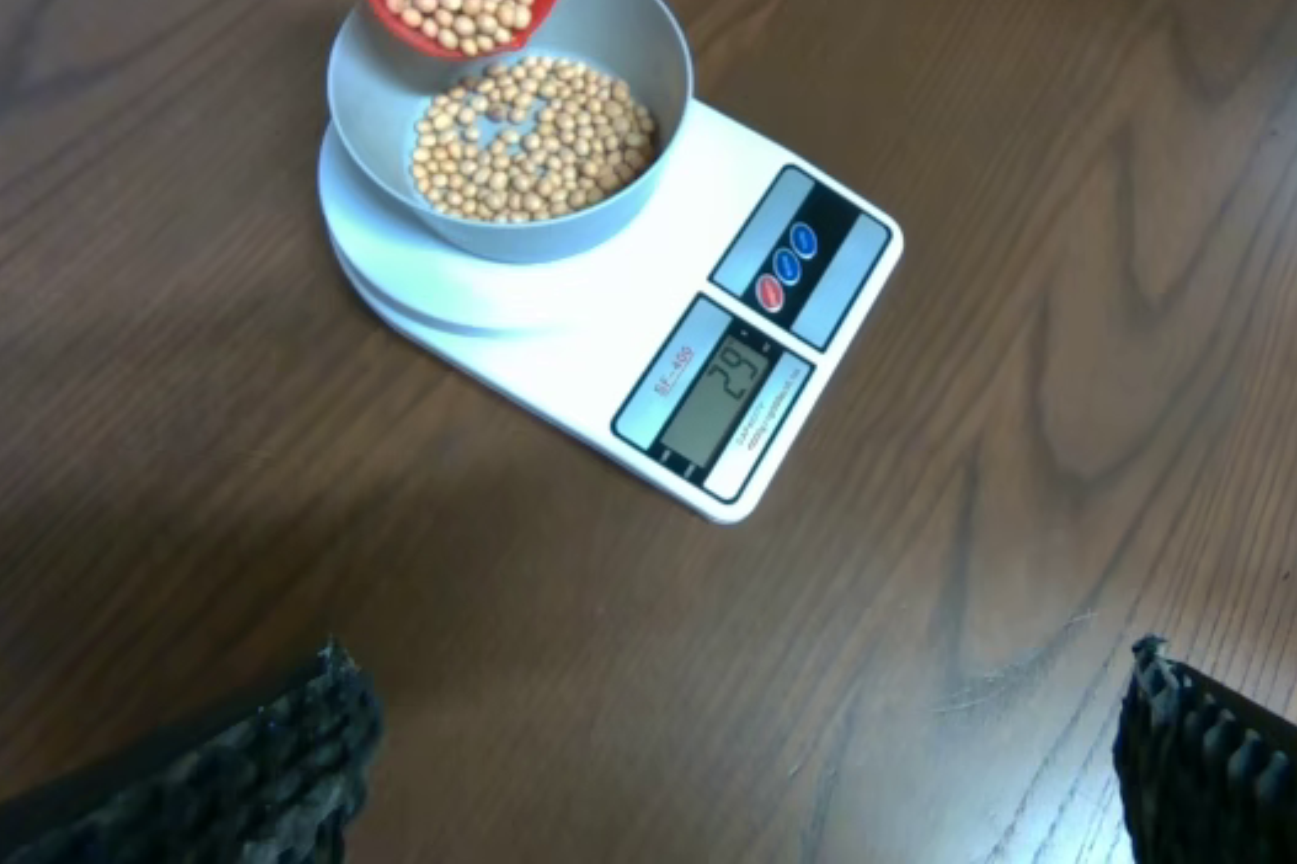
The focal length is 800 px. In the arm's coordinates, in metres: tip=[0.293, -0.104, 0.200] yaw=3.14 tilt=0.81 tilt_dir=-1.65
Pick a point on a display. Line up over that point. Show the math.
Display: at (729, 380)
Spot straight below the gripper: (701, 712)
Offset right in the image ≈ 0.007 m
Offset up in the image ≈ 0.122 m
Image right, in the arm's axes = (cos(yaw), sin(yaw)) = (cos(3.14), sin(3.14)) = (-1.000, 0.002)
Image up, in the arm's axes = (-sin(yaw), cos(yaw)) = (-0.002, -1.000)
Move = offset right × image right + offset up × image up = 0.007 × (-1.000, 0.002) + 0.122 × (-0.002, -1.000) = (-0.007, -0.122) m
Goal = tip + move = (0.293, -0.104) + (-0.007, -0.122) = (0.286, -0.226) m
Length of the move = √((-0.007)² + (-0.122)²) = 0.122 m
Lined up to begin with (within 0.02 m)? 0.122 ≥ 0.02, so no
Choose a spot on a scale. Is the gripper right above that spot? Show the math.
Scale: at (754, 323)
Spot straight below the gripper: (701, 712)
Offset right in the image ≈ 0.016 m
Offset up in the image ≈ 0.146 m
Image right, in the arm's axes = (cos(yaw), sin(yaw)) = (cos(3.14), sin(3.14)) = (-1.000, 0.002)
Image up, in the arm's axes = (-sin(yaw), cos(yaw)) = (-0.002, -1.000)
Move = offset right × image right + offset up × image up = 0.016 × (-1.000, 0.002) + 0.146 × (-0.002, -1.000) = (-0.016, -0.146) m
Goal = tip + move = (0.293, -0.104) + (-0.016, -0.146) = (0.277, -0.250) m
Length of the move = √((-0.016)² + (-0.146)²) = 0.147 m
Lined up (within 0.02 m)? 0.147 ≥ 0.02, so no
